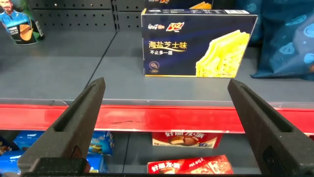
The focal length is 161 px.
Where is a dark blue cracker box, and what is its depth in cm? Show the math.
Position in the image: (199, 44)
Opposite edges: (143, 38), (249, 40)
Size in the image = √((249 − 143)² + (40 − 38)²) = 106 px
True size ≈ 15.9 cm
Distance = focal length × true size / size in the image = 161 × 15.9 / 106 = 24.2 cm
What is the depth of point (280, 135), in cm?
7.4
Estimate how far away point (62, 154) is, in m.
0.063
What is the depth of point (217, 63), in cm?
26.4
